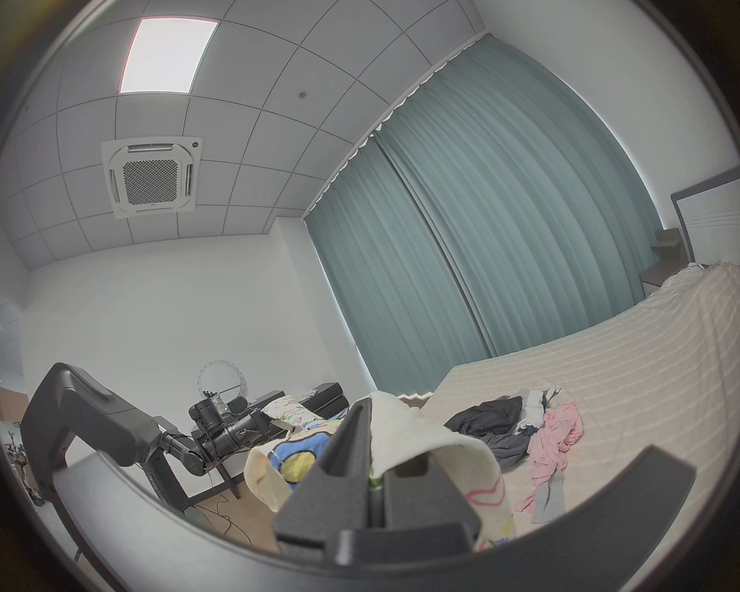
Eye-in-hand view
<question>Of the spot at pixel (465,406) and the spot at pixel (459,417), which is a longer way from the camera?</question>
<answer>spot at pixel (465,406)</answer>
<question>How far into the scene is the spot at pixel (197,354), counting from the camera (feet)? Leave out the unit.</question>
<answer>5.5</answer>
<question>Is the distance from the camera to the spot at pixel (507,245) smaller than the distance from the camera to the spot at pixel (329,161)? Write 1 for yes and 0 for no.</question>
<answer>1</answer>
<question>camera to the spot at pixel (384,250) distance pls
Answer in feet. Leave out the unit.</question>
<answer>6.8</answer>
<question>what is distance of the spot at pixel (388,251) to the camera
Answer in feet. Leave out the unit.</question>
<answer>6.7</answer>
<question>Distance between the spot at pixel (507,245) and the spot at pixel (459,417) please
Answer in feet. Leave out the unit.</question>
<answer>4.2</answer>
